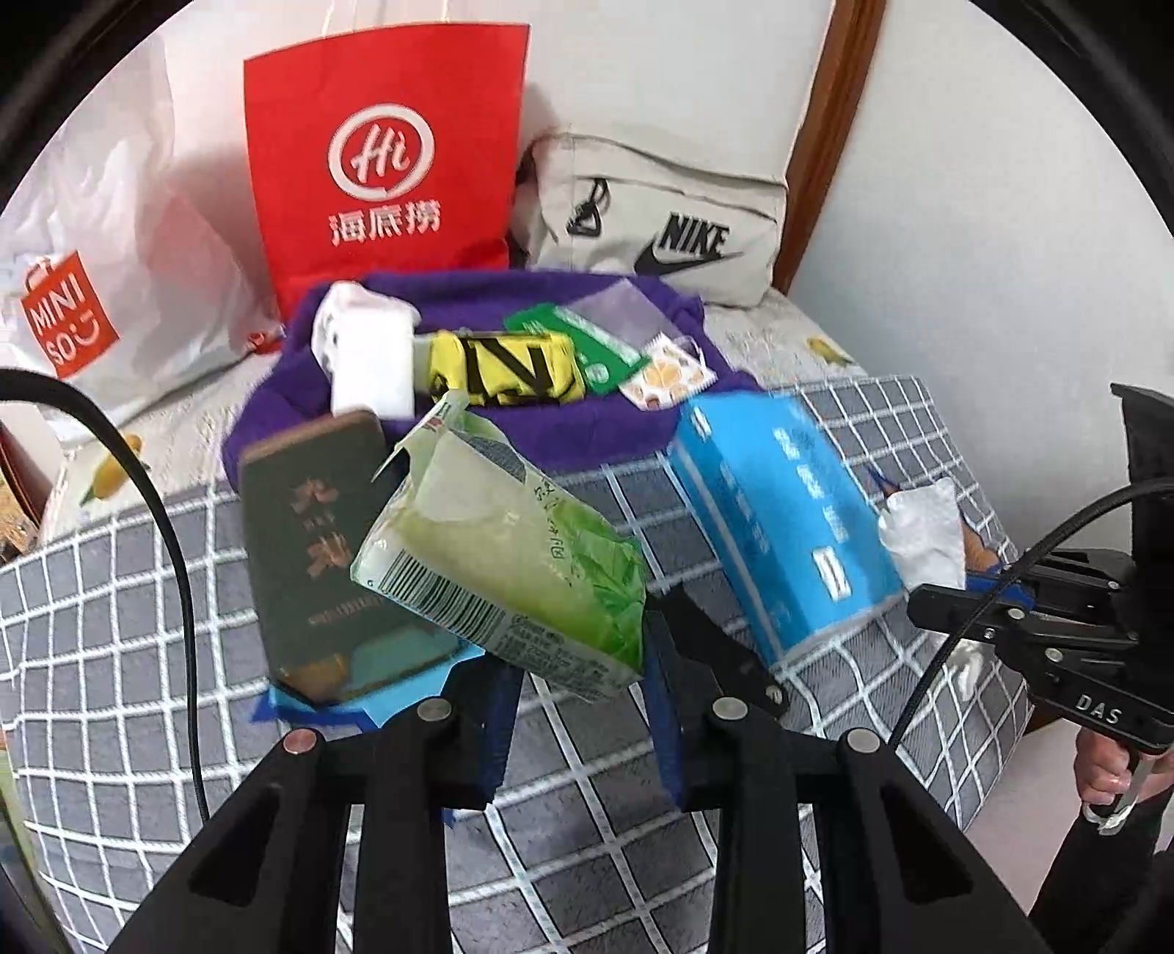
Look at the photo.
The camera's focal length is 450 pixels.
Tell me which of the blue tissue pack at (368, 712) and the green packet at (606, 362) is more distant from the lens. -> That's the green packet.
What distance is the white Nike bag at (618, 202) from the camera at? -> It's about 35.7 centimetres away.
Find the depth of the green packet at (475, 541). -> It's roughly 8.6 centimetres from the lens.
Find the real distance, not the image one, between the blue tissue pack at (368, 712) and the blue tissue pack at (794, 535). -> Around 22.2 centimetres, point to point.
